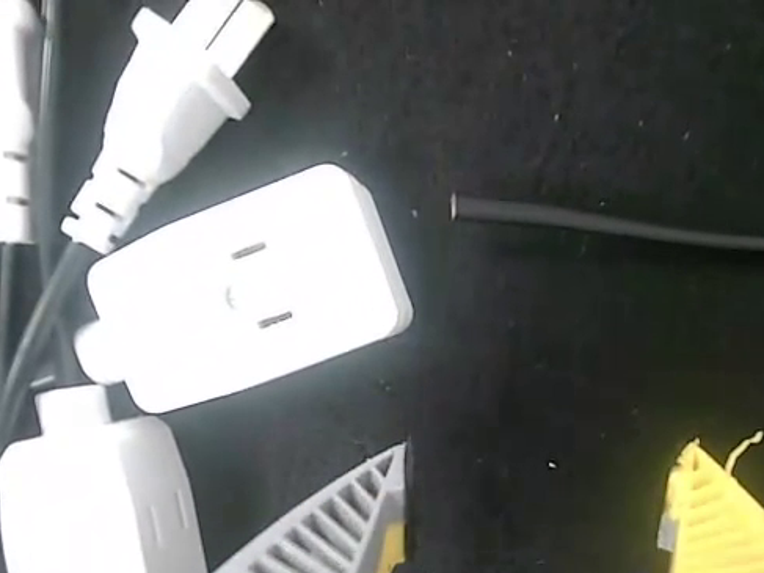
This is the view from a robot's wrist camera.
- Taking image rows numbered from the top, is the row of the white outlet socket minus the row of the loose white two-prong plug negative or positive? Format: JSON
- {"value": "positive"}
- Does the white outlet socket fall inside the right half of the frame? Format: JSON
- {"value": "no"}
